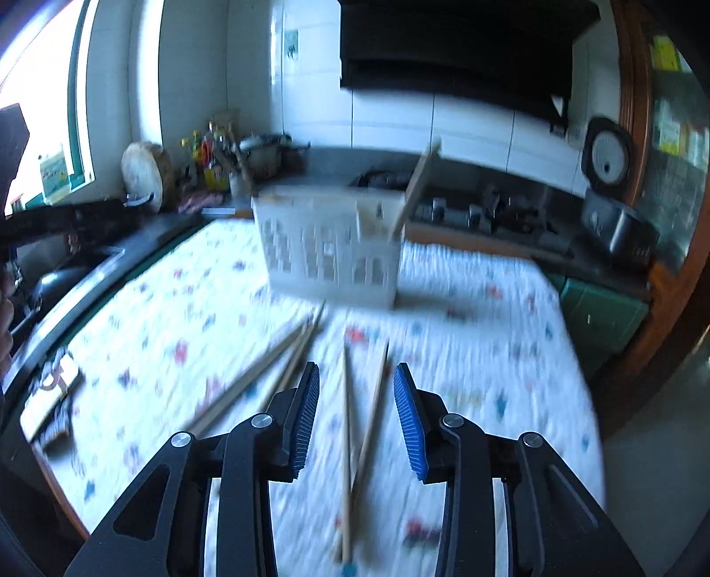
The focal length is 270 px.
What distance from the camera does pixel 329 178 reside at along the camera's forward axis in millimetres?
1014

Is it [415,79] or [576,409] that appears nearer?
[576,409]

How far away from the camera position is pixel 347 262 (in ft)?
1.082

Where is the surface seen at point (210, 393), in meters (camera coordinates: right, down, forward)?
(-0.156, 0.100, 0.256)

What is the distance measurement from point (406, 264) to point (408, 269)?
15mm

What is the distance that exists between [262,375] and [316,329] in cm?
9.2

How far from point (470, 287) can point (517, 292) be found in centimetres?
9.2

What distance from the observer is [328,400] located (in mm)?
259

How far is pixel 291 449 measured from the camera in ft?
0.225

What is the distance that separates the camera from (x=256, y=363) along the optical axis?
29.0cm

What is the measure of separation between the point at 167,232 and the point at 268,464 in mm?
859

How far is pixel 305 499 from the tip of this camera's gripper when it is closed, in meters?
0.141

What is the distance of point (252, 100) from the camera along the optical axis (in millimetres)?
970

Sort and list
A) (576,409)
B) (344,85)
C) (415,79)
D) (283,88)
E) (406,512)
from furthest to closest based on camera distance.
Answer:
(283,88)
(344,85)
(415,79)
(576,409)
(406,512)

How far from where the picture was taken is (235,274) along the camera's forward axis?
44.1 centimetres

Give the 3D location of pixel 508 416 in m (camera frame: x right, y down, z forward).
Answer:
(0.162, 0.120, 0.235)

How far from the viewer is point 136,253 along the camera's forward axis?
22.75 inches

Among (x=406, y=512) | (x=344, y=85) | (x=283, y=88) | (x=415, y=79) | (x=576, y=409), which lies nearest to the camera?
(x=406, y=512)

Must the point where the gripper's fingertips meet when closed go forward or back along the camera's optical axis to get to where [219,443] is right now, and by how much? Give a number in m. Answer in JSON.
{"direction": "back", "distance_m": 0.060}

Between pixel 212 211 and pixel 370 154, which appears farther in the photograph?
pixel 370 154

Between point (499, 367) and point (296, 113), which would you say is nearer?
point (499, 367)

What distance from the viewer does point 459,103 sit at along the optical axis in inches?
31.19

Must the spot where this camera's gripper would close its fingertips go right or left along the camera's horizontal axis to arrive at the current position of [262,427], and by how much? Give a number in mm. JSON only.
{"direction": "left", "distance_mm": 28}

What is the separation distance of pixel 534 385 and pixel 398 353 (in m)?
0.175

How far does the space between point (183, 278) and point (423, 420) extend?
49.6 cm

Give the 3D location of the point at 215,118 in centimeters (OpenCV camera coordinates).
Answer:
(-64.1, -85.3, 93.5)

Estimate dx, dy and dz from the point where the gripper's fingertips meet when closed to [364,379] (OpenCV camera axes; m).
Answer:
(0.009, 0.045, 0.152)
